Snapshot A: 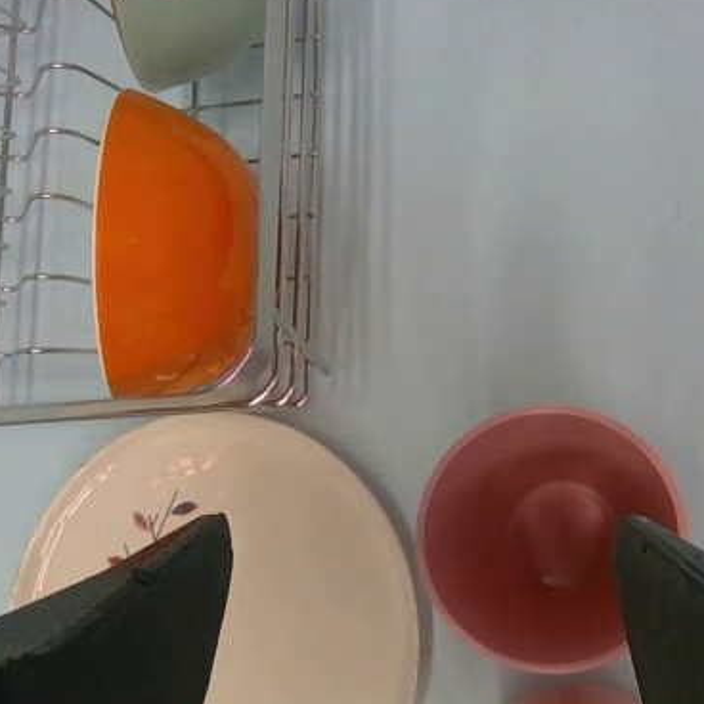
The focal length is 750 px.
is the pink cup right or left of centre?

right

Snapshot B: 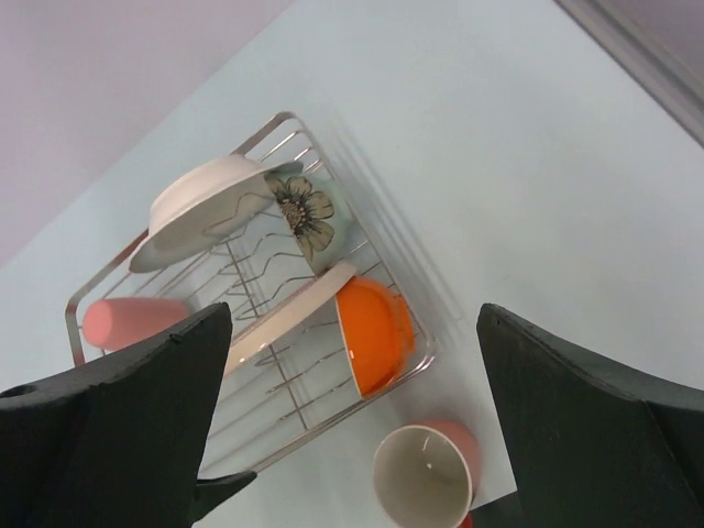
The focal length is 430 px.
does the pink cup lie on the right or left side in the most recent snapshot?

left

